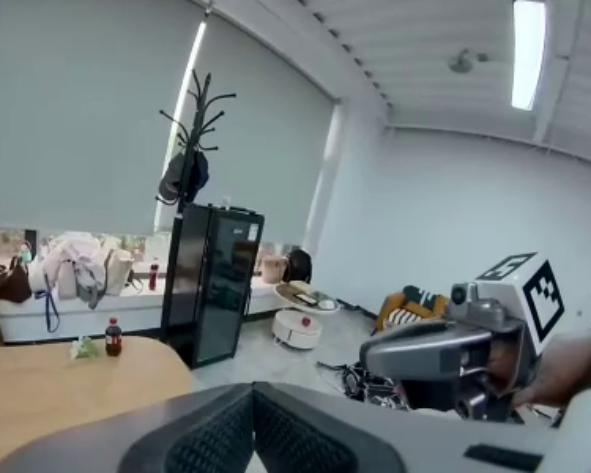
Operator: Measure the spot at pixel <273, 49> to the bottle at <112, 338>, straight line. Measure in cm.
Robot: 246.2cm
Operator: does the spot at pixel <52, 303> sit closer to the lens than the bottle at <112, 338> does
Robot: nope
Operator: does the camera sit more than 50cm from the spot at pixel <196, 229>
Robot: yep
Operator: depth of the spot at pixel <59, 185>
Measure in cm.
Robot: 98.2cm
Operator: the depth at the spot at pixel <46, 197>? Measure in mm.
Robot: 935mm
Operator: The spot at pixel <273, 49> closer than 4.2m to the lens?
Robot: yep
